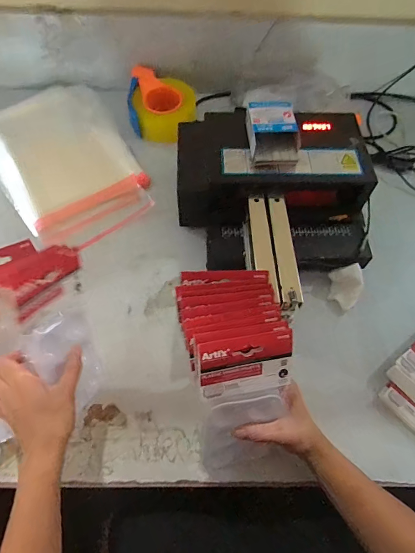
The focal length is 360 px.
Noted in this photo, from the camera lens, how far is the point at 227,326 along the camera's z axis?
365mm

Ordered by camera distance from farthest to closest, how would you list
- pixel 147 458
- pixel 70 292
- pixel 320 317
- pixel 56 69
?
1. pixel 56 69
2. pixel 320 317
3. pixel 147 458
4. pixel 70 292

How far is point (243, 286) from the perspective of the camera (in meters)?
0.385

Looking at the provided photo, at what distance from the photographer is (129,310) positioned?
55.4cm

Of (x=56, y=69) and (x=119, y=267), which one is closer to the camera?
(x=119, y=267)

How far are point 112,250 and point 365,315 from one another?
1.353 feet

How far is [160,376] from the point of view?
1.657ft

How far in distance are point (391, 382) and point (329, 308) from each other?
0.131m

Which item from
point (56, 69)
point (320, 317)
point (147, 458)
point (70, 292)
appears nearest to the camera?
point (70, 292)

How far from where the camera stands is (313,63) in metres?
0.735

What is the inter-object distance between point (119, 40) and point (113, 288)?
1.594ft

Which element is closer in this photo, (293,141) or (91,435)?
(91,435)

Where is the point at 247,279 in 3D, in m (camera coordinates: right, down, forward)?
(0.044, 0.003, 0.391)

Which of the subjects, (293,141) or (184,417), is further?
(293,141)

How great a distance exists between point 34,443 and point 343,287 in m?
0.459

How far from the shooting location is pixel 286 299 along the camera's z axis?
44.0 cm

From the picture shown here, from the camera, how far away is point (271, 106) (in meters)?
0.547

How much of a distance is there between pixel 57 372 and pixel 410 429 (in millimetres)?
456

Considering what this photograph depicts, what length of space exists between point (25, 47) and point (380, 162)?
0.753 meters

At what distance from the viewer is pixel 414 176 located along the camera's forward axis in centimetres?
68.3

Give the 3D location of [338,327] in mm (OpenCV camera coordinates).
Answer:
(197, 77, 538)

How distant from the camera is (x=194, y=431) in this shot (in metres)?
0.469

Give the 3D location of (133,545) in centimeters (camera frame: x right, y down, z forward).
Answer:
(-10.5, 38.2, 50.6)
